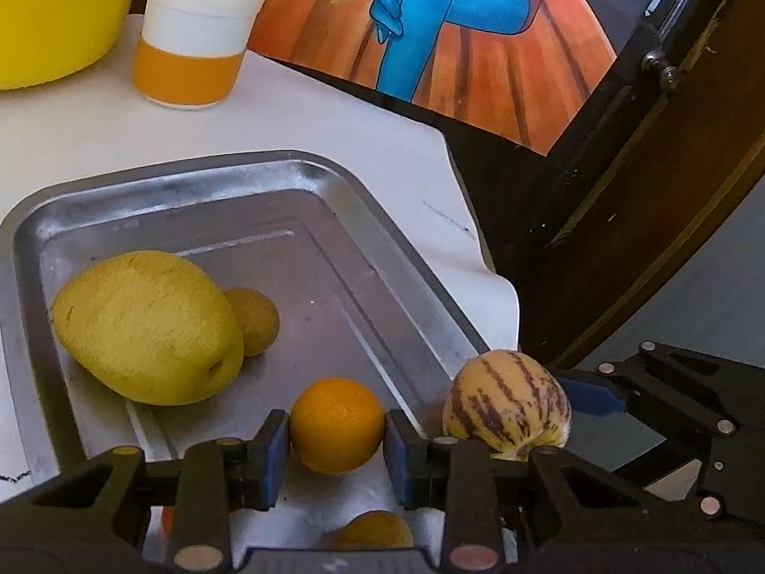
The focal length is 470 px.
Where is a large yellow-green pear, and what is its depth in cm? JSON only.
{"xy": [144, 318], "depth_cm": 13.5}
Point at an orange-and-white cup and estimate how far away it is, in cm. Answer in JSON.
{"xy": [197, 22], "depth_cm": 24.4}
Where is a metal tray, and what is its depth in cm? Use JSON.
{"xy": [285, 224], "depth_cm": 24.9}
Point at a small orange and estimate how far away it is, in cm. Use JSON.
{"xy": [337, 421], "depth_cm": 13.5}
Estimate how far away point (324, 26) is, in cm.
57.2
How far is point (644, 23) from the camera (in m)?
0.53
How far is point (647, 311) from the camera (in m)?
0.64
